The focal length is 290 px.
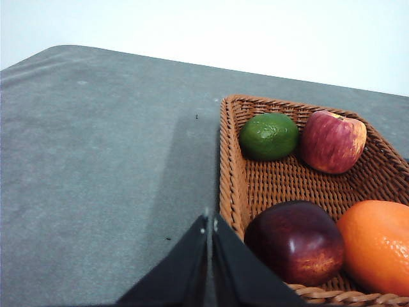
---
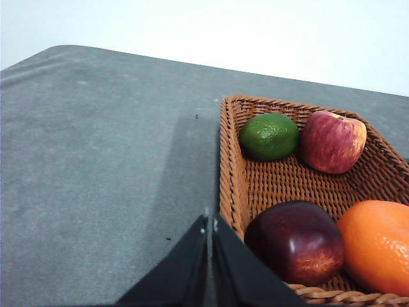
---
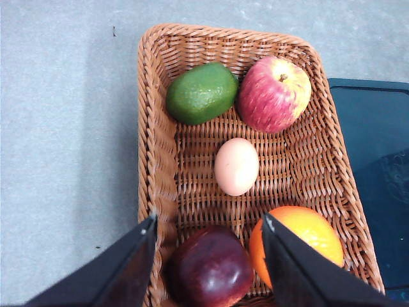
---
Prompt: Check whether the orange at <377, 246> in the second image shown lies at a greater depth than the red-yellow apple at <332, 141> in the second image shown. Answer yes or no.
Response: No

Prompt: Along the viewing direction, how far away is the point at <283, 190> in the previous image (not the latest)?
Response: About 324 millimetres

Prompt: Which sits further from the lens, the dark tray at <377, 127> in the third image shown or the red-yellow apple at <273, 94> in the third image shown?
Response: The dark tray

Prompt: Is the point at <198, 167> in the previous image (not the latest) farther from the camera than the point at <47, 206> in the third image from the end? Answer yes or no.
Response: Yes

